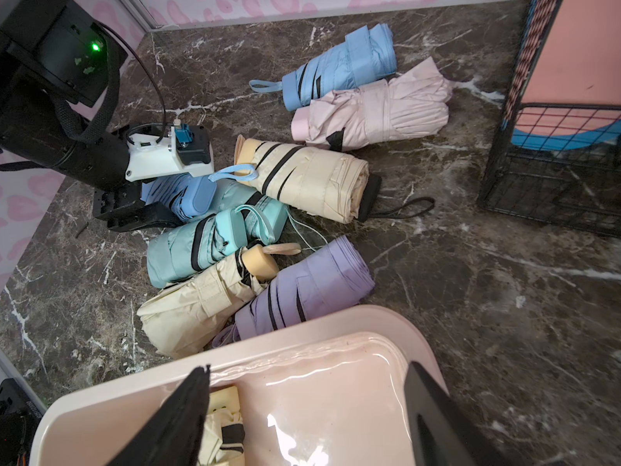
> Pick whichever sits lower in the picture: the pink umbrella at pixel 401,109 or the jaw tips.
In the picture, the jaw tips appear lower than the pink umbrella at pixel 401,109.
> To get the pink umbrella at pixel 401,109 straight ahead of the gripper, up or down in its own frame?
It's up.
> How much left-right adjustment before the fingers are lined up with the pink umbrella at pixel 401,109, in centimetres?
Estimate: 11.1cm right.
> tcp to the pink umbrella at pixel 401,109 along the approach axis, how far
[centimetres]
About 25.0cm, forward only.
